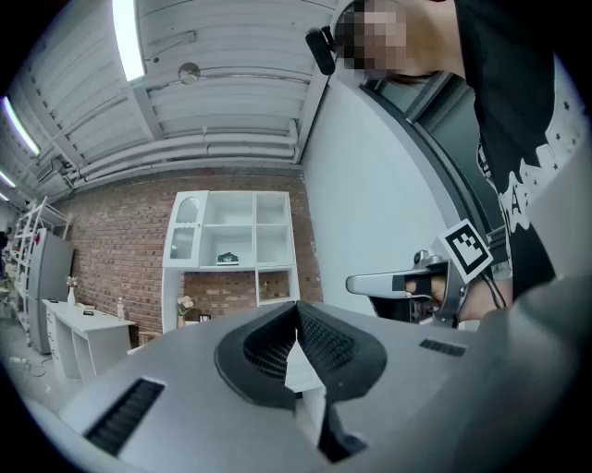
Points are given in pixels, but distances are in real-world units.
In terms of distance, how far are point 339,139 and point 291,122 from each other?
856 millimetres

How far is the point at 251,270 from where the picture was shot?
1054mm

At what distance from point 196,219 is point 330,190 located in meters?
1.122

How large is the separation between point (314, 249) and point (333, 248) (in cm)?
32.4

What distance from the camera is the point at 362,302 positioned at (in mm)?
797

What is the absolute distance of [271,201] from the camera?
1297 mm

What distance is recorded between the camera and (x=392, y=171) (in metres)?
0.568

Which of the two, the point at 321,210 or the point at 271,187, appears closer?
the point at 321,210

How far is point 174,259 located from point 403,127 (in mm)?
1781

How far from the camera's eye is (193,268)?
86.3cm

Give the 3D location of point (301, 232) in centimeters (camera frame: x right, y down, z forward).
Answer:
(6.0, -2.5, 147.1)

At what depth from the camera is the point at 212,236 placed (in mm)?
1148

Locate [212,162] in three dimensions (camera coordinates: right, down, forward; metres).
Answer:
(-1.029, -0.902, 1.469)

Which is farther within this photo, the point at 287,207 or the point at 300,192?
the point at 300,192

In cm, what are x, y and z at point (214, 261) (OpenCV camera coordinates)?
(-71.1, 24.0, 111.1)

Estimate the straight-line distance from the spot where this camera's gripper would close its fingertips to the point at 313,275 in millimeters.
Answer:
1294

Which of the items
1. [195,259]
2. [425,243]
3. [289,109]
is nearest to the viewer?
[425,243]

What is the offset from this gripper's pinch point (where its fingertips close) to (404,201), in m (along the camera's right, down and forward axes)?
(0.482, -0.201, 0.415)

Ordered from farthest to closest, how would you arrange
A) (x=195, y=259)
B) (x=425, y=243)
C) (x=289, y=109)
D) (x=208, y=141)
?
(x=289, y=109) > (x=208, y=141) > (x=195, y=259) > (x=425, y=243)

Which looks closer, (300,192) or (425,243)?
(425,243)

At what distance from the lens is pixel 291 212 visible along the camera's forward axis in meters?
1.528

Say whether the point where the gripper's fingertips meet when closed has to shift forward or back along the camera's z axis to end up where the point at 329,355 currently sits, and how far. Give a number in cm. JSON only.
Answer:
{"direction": "back", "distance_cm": 3.9}

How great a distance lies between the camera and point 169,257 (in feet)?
2.649

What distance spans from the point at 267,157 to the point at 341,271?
150.1cm

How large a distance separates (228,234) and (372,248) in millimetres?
1116

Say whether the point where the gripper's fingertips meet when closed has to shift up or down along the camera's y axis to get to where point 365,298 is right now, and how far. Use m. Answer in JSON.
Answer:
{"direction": "down", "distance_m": 0.347}

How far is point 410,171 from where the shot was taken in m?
0.476
